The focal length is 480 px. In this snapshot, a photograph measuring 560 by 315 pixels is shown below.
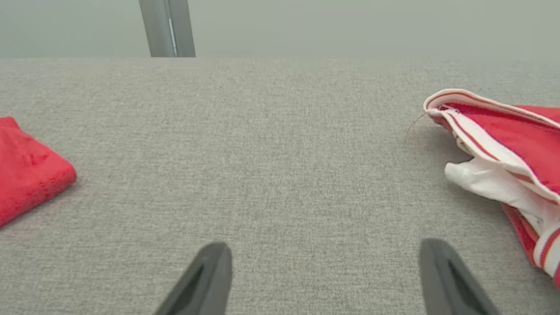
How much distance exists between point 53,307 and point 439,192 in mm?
203

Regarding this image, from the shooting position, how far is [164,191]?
267 mm

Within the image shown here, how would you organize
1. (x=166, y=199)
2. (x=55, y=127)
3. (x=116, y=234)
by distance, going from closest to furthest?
(x=116, y=234)
(x=166, y=199)
(x=55, y=127)

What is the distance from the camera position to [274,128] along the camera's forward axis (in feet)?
1.070

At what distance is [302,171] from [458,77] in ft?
0.681

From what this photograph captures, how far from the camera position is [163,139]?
12.40 inches

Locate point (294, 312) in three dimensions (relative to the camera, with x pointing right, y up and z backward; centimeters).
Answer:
(0.6, -6.7, -19.9)

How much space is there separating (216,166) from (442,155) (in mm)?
140

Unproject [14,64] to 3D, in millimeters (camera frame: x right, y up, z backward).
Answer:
(-239, 83, -450)

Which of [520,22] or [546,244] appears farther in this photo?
[520,22]

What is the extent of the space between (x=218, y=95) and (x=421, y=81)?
6.62 inches

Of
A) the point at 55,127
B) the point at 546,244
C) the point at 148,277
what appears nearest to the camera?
the point at 546,244

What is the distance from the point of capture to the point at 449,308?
0.263 ft

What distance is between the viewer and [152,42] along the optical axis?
808 mm

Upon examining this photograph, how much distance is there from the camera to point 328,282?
21.2 cm

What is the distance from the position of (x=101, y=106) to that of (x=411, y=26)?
1.883 feet

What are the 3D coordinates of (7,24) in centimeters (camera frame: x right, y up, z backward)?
(-43.0, 20.7, -79.4)

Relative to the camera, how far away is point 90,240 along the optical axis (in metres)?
0.237

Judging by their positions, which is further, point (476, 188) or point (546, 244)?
point (476, 188)

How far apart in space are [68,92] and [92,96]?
23mm

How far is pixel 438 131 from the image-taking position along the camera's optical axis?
323 millimetres

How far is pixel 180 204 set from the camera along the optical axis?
0.259 meters

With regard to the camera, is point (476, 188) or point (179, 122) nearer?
point (476, 188)
